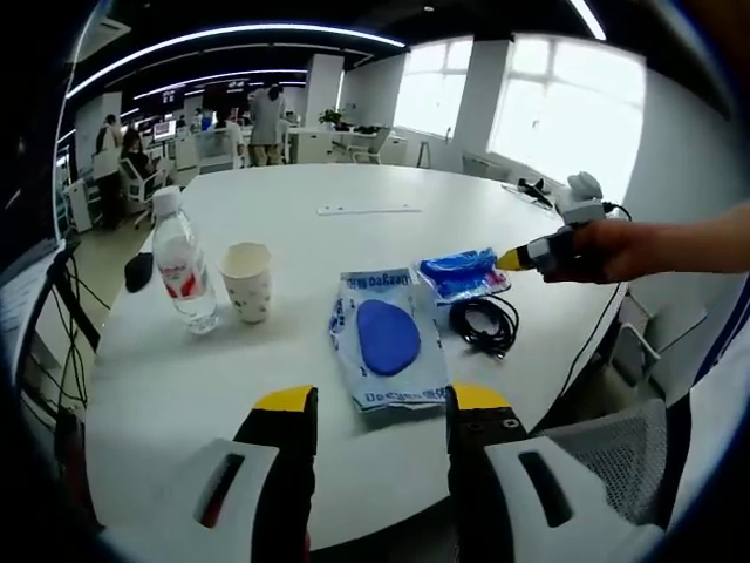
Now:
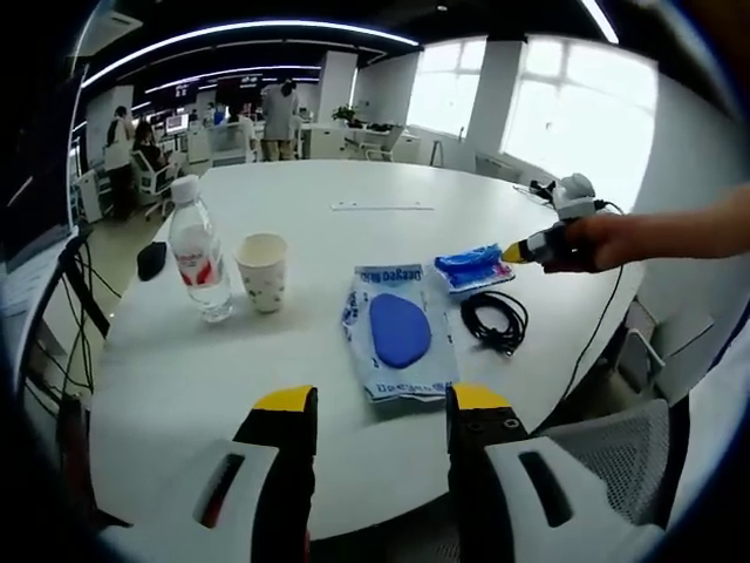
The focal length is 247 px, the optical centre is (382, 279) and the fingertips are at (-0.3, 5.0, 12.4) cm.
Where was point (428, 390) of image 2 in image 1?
[418, 398]
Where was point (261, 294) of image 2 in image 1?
[247, 305]
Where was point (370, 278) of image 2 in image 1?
[357, 284]
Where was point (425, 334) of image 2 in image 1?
[414, 340]
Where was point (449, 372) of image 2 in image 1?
[439, 378]
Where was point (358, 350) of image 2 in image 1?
[345, 358]
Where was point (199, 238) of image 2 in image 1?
[182, 250]
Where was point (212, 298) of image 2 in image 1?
[198, 310]
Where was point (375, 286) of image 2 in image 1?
[362, 292]
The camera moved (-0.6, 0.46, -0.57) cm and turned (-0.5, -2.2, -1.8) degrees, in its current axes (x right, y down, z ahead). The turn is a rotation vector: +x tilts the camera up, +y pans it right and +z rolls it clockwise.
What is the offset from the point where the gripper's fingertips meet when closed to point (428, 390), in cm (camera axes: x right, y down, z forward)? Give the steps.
Same point in image 1: (418, 398)
Lens distortion: small
Without the rotation = (418, 398) rotated by (0.5, 2.2, 1.8) degrees = (424, 397)
Disparity in y = 397 - 390 = 7 px, too small to triangulate
Depth by eye ≈ 22.8 cm
Right of the camera ≈ 4.7 cm
Down from the camera ≈ 11.2 cm
Offset = (right, down, depth) - fingertips = (4.7, 11.2, 22.8) - (-0.3, 5.0, 12.4) = (5.0, 6.2, 10.4) cm
Would closing now pinch that exact spot? no
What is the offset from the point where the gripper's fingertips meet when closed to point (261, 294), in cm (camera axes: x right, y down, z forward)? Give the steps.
Same point in image 1: (247, 305)
Lens distortion: too large to triangulate
Depth by eye ≈ 26.6 cm
Right of the camera ≈ -14.1 cm
Down from the camera ≈ 1.8 cm
Offset = (right, down, depth) - fingertips = (-14.1, 1.8, 26.6) - (-0.3, 5.0, 12.4) = (-13.8, -3.2, 14.2) cm
Would closing now pinch that exact spot? no
